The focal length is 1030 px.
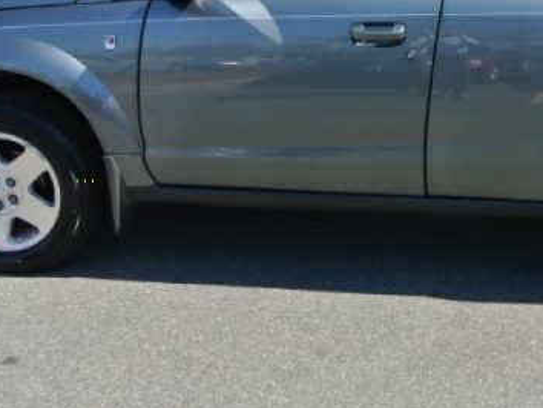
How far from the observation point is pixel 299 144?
414 centimetres

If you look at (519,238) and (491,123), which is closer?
(491,123)

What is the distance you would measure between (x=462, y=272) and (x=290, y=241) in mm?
836

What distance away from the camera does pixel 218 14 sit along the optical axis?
4075 mm

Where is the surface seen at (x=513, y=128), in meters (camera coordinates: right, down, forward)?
(0.94, -0.29, 3.93)

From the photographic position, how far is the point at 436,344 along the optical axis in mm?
3803

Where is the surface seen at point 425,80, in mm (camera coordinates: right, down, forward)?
(593, -474, 3922)

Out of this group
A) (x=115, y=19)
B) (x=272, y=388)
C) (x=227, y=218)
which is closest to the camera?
(x=272, y=388)

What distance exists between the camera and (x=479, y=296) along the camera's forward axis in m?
4.19

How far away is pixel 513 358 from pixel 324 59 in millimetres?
1331

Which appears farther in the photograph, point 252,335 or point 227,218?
point 227,218

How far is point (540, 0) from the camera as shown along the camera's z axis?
12.6 ft

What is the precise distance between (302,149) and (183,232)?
1043 mm

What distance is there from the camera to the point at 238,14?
4.06 m

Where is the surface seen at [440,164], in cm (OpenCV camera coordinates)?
(67, -15, 404)

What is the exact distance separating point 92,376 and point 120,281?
0.82 metres

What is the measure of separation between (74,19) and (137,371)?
1472 mm

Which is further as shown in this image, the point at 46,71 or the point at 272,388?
the point at 46,71

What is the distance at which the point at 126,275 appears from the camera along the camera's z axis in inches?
176

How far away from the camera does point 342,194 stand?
166 inches

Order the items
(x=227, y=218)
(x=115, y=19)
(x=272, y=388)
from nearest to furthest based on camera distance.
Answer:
(x=272, y=388) < (x=115, y=19) < (x=227, y=218)

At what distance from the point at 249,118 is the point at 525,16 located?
1.16 meters

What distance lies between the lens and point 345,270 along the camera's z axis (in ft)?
14.7
